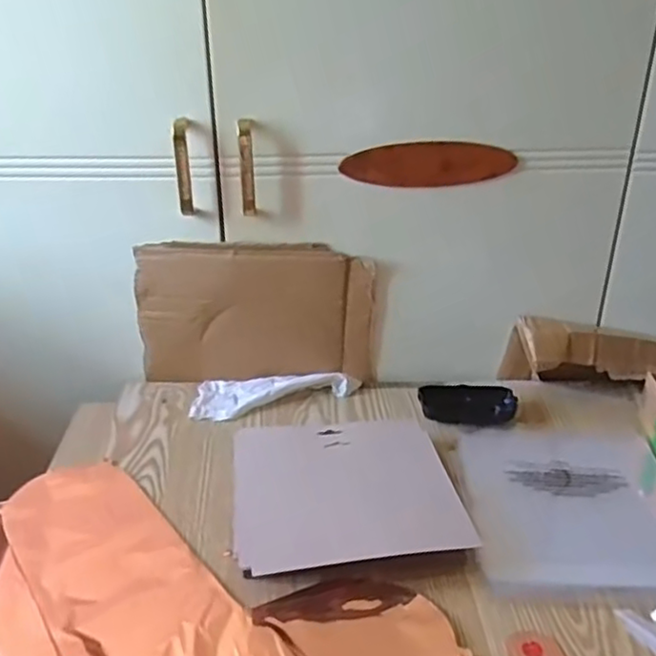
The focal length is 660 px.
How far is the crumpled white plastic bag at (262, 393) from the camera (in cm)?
78.2
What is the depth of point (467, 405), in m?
0.762
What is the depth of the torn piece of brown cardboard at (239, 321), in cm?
78.6
